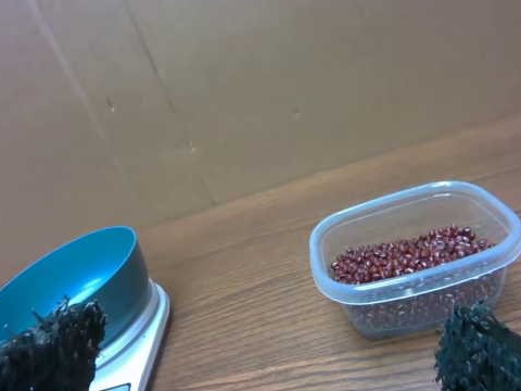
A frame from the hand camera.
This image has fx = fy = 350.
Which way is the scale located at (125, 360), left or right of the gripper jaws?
Left
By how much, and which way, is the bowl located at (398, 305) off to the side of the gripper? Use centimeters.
Right by 9.0 centimeters
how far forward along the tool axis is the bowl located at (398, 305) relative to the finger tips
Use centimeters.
13.1 centimeters
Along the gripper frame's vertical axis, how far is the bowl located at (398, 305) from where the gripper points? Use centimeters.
Down by 11.2 centimeters
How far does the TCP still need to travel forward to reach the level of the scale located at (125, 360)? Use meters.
0.170 meters
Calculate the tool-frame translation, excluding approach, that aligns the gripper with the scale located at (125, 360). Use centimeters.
Left by 14.8 centimeters, down by 21.7 centimeters
